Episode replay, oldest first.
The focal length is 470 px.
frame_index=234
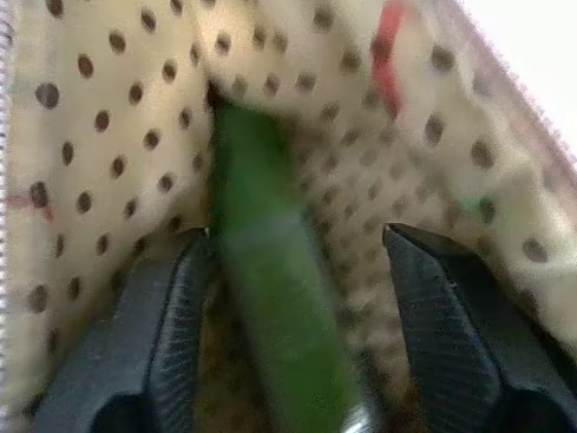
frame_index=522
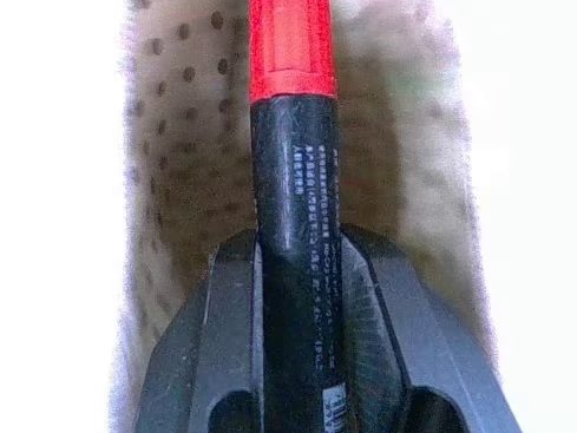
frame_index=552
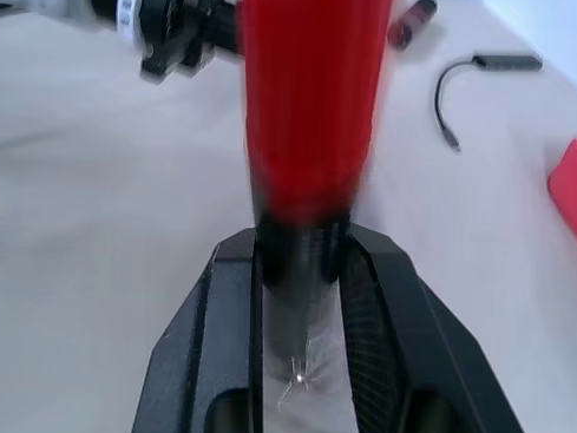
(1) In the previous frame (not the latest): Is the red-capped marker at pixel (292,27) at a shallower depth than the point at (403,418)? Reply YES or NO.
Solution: NO
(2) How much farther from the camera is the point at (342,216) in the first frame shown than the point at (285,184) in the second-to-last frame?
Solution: 3.4 cm
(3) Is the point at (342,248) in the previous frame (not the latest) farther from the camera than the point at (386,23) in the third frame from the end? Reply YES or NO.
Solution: YES
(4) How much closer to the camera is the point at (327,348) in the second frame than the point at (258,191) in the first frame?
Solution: 2.7 cm
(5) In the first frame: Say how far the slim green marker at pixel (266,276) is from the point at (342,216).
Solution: 2.7 cm
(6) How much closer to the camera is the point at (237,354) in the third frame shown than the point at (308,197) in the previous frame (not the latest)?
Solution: 2.4 cm
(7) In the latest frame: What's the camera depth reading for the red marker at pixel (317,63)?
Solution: 5.6 cm
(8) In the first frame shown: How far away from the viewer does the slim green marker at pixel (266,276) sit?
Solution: 10.7 cm
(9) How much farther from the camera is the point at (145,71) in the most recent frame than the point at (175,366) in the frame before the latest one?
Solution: 20.1 cm
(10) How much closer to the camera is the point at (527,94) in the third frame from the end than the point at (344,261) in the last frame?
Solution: 2.9 cm
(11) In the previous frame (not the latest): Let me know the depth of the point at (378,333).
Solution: 7.0 cm
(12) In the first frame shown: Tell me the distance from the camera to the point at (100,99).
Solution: 7.5 cm
